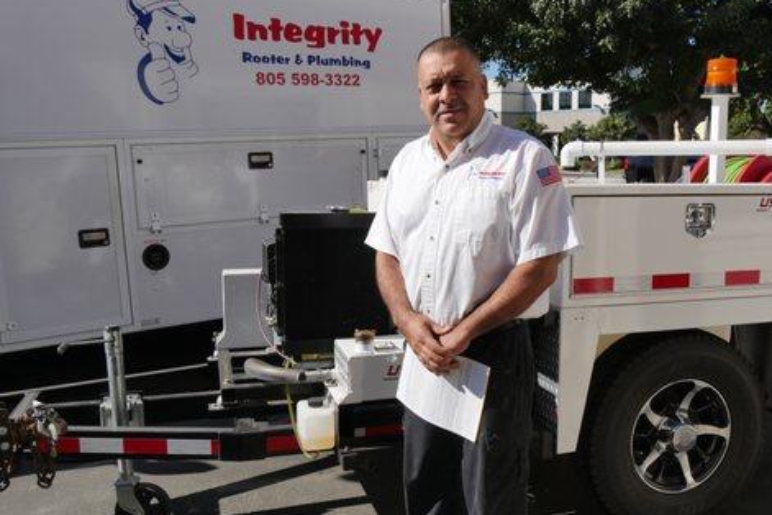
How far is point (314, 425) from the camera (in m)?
3.223
